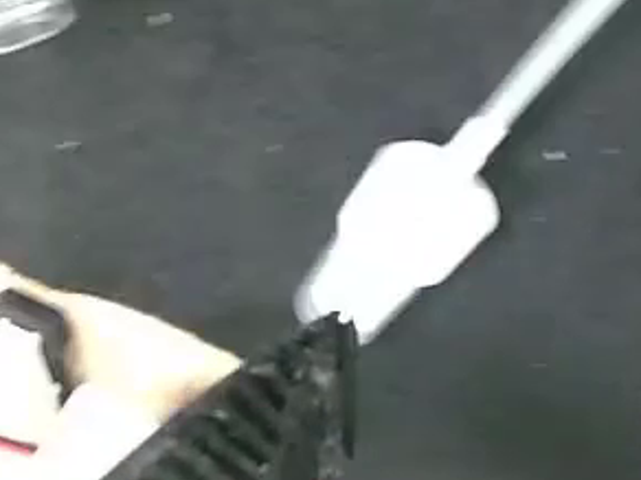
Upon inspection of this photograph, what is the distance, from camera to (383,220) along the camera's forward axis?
0.653 ft

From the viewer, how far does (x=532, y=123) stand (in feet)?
0.598

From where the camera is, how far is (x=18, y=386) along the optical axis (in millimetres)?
239

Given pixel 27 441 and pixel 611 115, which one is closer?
pixel 611 115

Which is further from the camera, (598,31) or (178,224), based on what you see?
(178,224)

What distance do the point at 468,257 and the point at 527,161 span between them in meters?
0.025

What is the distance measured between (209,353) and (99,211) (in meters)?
0.042

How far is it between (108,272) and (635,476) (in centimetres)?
12.6

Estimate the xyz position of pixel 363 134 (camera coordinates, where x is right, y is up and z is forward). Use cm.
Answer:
(0.8, 2.0, 19.2)

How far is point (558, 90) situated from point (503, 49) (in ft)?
0.042

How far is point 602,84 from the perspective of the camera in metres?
0.175

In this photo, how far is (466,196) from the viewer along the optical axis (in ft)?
0.627

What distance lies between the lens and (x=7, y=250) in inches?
8.93

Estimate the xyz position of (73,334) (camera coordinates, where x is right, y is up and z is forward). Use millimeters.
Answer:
(-57, -22, 241)

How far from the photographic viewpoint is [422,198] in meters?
0.194

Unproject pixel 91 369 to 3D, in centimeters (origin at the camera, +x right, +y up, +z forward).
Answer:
(-5.4, -3.1, 24.6)

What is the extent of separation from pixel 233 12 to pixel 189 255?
56 mm

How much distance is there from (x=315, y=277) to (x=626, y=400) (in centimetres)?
7.2

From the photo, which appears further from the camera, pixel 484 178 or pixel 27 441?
pixel 27 441

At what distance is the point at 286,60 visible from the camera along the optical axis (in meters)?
0.187

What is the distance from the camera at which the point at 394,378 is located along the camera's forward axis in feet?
0.728
